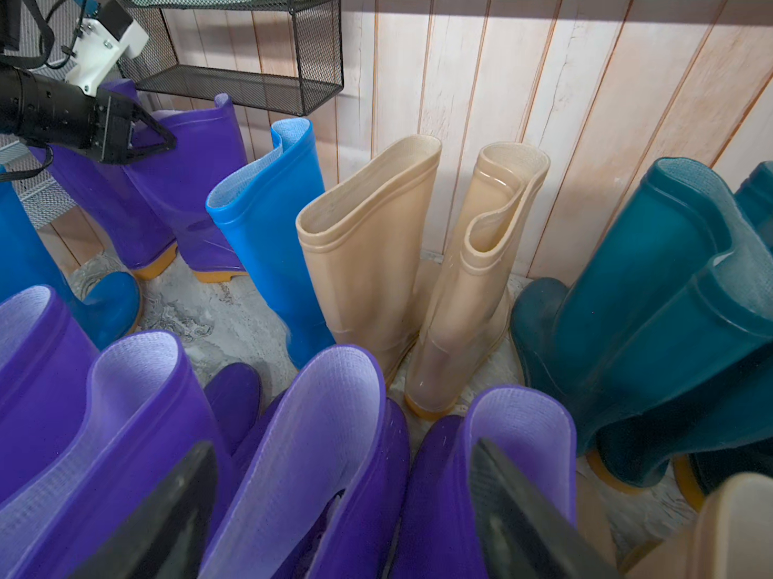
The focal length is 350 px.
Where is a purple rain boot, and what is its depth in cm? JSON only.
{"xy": [514, 415], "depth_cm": 15.8}
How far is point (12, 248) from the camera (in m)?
0.353
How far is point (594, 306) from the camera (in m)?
0.335
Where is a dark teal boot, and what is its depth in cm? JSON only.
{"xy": [682, 295], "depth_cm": 22.3}
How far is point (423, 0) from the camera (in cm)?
45.6
